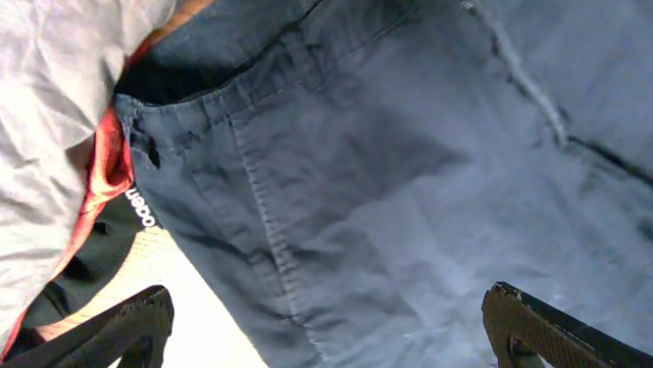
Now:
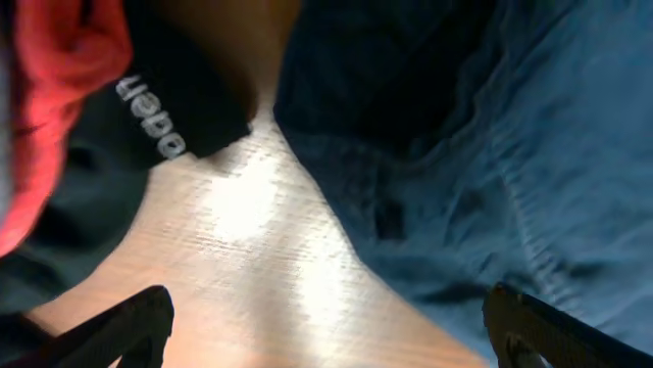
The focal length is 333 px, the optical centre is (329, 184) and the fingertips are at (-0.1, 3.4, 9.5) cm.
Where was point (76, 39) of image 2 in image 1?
[111, 176]
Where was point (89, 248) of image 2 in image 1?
[91, 283]
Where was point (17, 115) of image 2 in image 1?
[82, 206]
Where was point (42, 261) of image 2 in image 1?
[62, 291]
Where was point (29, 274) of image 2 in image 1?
[54, 298]
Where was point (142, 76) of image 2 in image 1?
[137, 189]
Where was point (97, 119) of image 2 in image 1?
[112, 207]
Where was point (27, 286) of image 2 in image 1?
[51, 306]
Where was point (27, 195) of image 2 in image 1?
[72, 247]
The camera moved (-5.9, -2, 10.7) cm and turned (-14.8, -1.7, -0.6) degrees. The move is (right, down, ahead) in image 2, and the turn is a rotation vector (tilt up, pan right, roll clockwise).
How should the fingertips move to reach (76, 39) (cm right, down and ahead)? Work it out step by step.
Match in image 1: (111, 176)
Lens distortion: small
Without the rotation = (111, 176) rotated by (14.8, 1.7, 0.6) degrees = (117, 86)
Shift in y = 86 - 39 = 47 px
Pixels from centre = 86 - 184 = -98 px
Depth = (focal length * move down - pixels from centre * move ahead) / shift = (333 * (-2) - (-98) * 10.7) / 47 = (-666 - (-1048.6)) / 47 = 382.6 / 47 = 8.1 cm
Right of the camera = (x - centre x) * depth / focal length = (76 - 329) * 8.1 / 333 = -6.2 cm
Down from the camera = (y - centre y) * depth / focal length = (39 - 184) * 8.1 / 333 = -3.5 cm
From the fingertips = (right, down, depth) - fingertips = (-6.2, -3.5, 8.1) - (-0.1, 3.4, 9.5) = (-6.1, -6.9, -1.4) cm
Is that point where the fingertips would close? no
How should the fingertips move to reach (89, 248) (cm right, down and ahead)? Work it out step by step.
Match in image 1: (91, 283)
Lens distortion: small
Without the rotation = (91, 283) rotated by (14.8, 1.7, 0.6) degrees = (114, 191)
Shift in y = 191 - 248 = -57 px
Pixels from centre = 191 - 184 = 7 px
Depth = (focal length * move down - pixels from centre * move ahead) / shift = (333 * (-2) - 7 * 10.7) / (-57) = (-666 - 74.9) / (-57) = -740.9 / (-57) = 13.0 cm
Right of the camera ≈ -9.5 cm
Down from the camera ≈ 2.6 cm
From the fingertips = (right, down, depth) - fingertips = (-9.5, 2.6, 13.0) - (-0.1, 3.4, 9.5) = (-9.4, -0.8, 3.5) cm
Is that point where the fingertips would close? no
